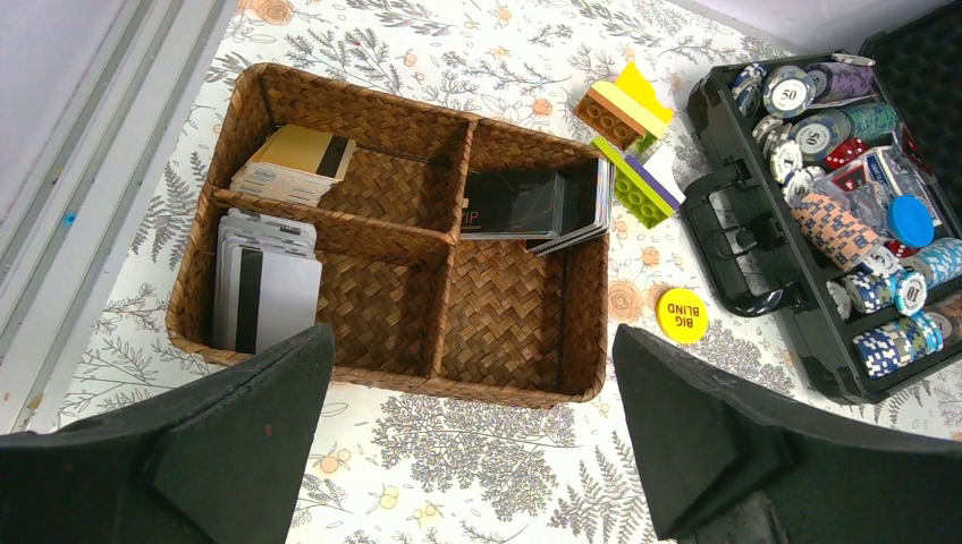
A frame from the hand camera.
Input: what depth is the wicker basket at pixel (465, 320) at
Use cm.
Output: 38.2cm
Input: Sideways move to line up with the wicker basket, please. Use cm.
Output: left 1.2cm
